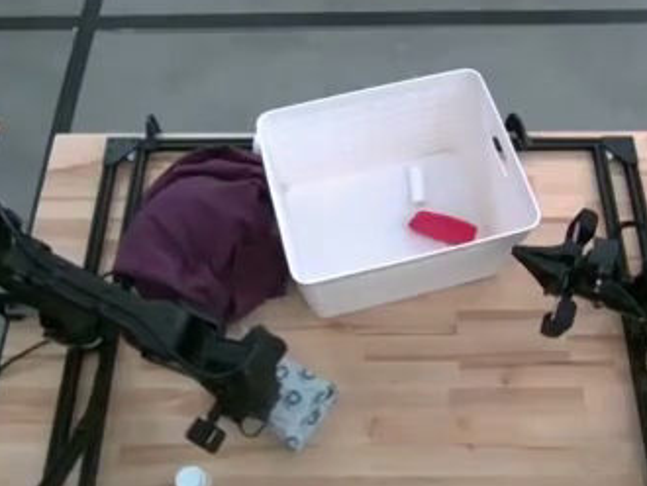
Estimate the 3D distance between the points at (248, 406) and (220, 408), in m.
0.065
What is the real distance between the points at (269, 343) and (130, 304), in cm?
24.1
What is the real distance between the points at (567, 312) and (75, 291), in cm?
60.0
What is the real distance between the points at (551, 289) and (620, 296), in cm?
8.9
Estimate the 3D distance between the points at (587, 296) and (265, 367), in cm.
44.4
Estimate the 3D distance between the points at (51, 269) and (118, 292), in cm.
7.8
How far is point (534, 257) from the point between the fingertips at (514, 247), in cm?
3.1
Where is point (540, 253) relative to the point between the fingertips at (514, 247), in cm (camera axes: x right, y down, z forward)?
3.4, 0.8, -0.5
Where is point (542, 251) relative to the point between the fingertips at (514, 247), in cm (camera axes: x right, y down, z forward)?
3.5, 0.5, -1.1
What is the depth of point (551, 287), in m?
0.852
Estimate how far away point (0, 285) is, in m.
0.683
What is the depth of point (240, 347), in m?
0.785
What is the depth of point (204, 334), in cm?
79.1
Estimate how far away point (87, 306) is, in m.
0.703
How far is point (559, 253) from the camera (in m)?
0.860
